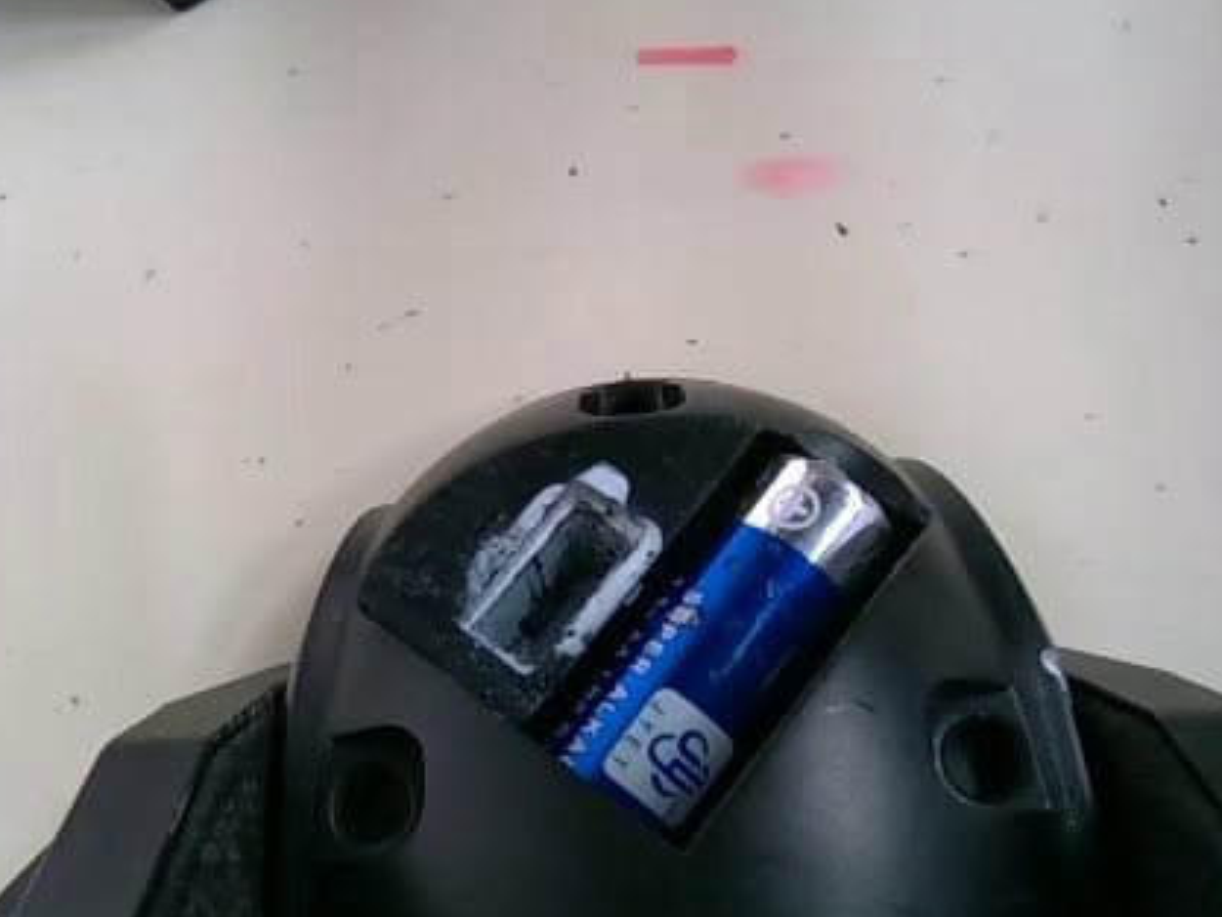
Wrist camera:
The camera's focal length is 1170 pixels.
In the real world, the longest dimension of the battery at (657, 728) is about 2.9 centimetres.
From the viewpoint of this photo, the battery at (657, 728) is 7.9 centimetres away.
